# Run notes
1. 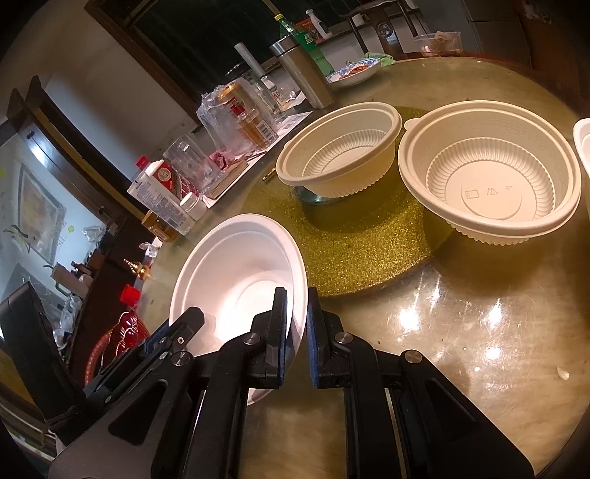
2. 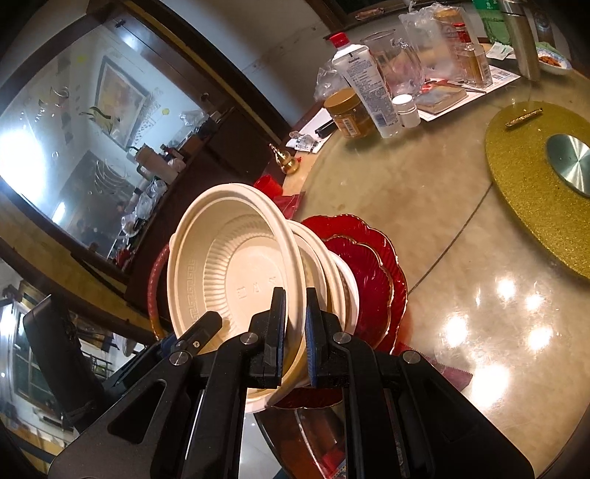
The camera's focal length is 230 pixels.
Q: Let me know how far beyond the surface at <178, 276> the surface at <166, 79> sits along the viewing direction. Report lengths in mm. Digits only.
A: 855
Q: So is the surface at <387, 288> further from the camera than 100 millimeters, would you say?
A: yes
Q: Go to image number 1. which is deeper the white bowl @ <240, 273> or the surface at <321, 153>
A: surface at <321, 153>
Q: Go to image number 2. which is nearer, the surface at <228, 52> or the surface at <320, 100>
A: surface at <320, 100>
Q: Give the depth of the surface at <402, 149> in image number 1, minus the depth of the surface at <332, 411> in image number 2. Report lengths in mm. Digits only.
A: -55
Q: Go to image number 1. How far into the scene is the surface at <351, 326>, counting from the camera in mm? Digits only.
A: 175
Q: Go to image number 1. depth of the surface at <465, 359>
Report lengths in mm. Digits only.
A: 106
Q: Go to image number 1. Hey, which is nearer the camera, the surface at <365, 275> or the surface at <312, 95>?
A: surface at <365, 275>
